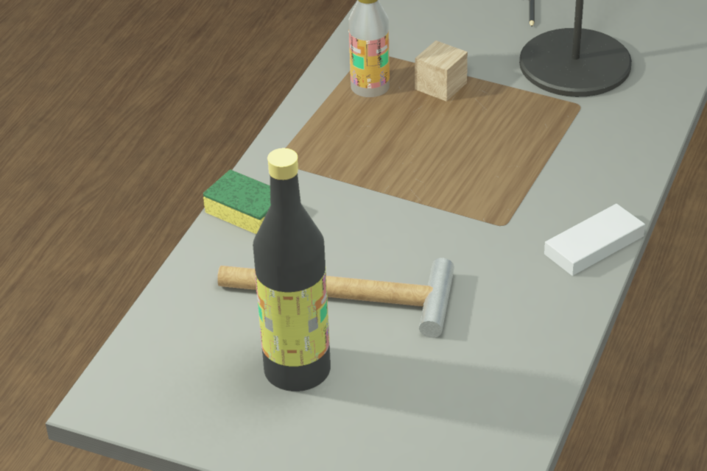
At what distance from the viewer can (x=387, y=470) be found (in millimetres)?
1747

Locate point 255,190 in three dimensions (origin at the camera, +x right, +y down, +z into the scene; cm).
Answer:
(-12.2, -5.7, 206.0)

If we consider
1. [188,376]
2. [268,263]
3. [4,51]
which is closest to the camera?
[268,263]

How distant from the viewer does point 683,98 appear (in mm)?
2238

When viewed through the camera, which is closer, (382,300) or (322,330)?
(322,330)

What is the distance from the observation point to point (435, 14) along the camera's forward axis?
2.41 meters

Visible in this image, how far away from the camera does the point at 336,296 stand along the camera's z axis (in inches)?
76.48

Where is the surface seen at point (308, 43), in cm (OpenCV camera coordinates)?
(-10.2, -44.1, 377.7)

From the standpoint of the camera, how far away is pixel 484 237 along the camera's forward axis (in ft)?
6.66

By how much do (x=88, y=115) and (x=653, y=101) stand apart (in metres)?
1.67

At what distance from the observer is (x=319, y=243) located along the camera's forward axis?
1.73 meters

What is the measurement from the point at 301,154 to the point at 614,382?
39.47 inches

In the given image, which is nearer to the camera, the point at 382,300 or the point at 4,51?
the point at 382,300

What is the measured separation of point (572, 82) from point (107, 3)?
1930mm

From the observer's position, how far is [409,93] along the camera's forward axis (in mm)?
2264

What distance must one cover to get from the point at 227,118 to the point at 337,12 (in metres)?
0.47

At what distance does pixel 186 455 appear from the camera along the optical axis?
177.1 centimetres
